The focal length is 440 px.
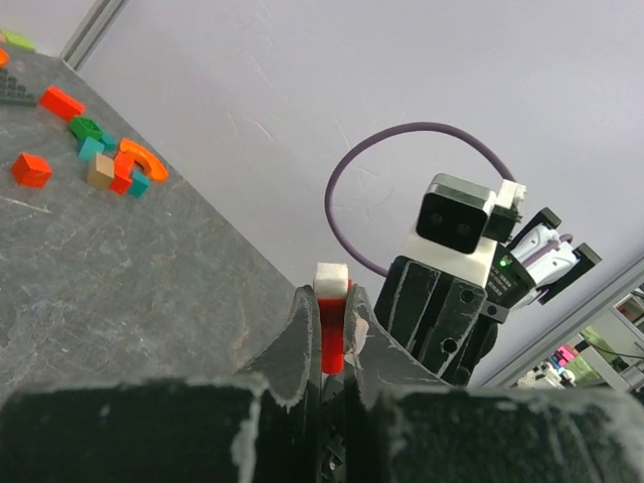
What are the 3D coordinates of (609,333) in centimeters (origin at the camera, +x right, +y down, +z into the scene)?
(61.1, 19.6, 89.2)

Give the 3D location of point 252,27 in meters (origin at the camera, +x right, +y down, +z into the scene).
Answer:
(-0.124, -0.382, 0.781)

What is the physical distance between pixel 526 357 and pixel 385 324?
0.657 metres

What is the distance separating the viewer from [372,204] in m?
0.797

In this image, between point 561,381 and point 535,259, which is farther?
point 561,381

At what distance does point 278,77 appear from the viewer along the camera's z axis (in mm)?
789

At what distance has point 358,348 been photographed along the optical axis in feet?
0.302

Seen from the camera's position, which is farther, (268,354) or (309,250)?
(309,250)

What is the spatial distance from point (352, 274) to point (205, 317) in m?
0.343

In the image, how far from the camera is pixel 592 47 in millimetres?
682

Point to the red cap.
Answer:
(332, 333)

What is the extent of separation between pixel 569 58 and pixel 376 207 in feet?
1.313

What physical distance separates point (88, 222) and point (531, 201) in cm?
68.0

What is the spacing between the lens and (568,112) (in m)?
0.706

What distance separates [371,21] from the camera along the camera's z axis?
741 mm

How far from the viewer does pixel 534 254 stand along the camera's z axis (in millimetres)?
484

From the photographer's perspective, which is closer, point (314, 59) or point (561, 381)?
point (314, 59)

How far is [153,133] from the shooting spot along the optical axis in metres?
0.844
